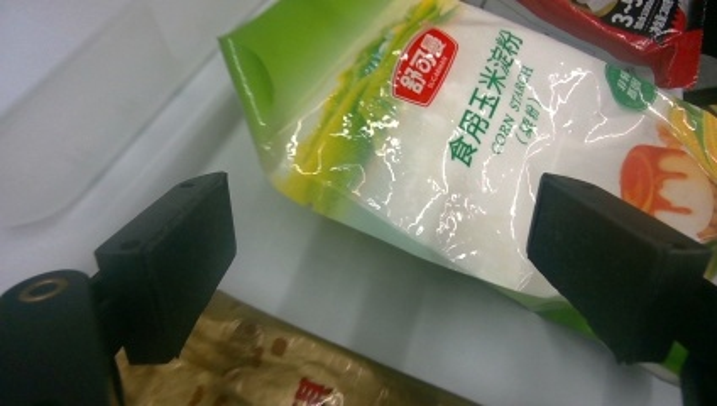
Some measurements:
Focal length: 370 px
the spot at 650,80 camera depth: 189 mm
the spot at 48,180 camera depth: 117 mm
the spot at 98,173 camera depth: 138 mm
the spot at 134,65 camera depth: 138 mm
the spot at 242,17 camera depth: 183 mm
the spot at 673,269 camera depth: 61 mm
